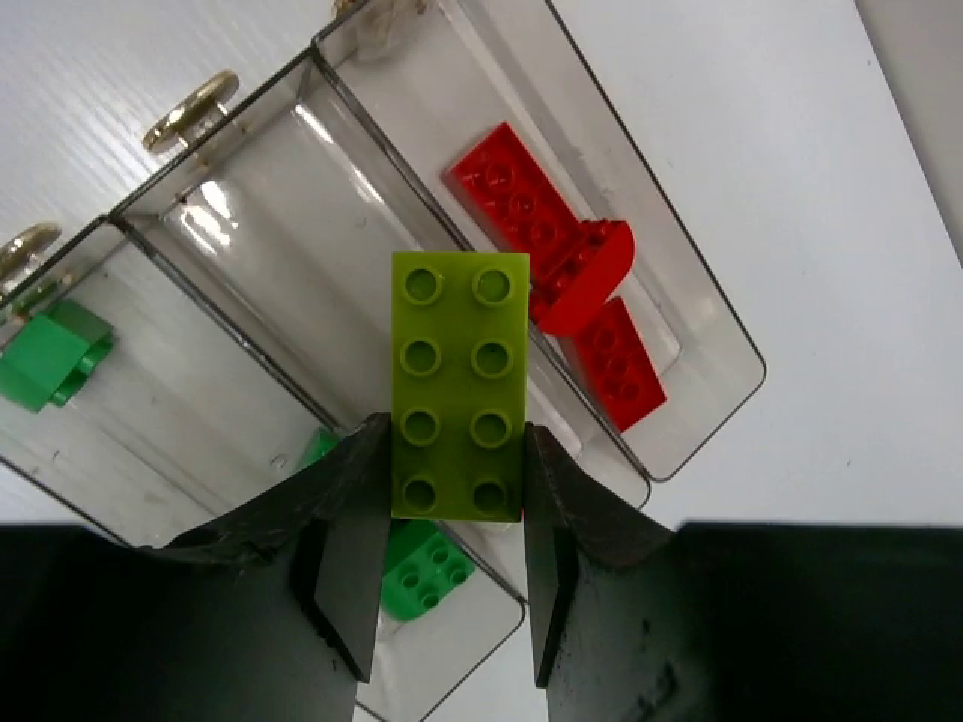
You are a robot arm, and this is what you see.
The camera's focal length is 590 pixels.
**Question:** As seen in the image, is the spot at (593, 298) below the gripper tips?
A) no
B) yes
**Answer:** A

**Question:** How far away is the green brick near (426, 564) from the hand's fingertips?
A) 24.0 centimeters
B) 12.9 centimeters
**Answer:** B

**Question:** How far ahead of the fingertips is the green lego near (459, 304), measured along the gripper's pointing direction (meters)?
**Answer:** 0.017 meters.

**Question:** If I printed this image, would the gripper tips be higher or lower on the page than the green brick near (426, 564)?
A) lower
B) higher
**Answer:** B

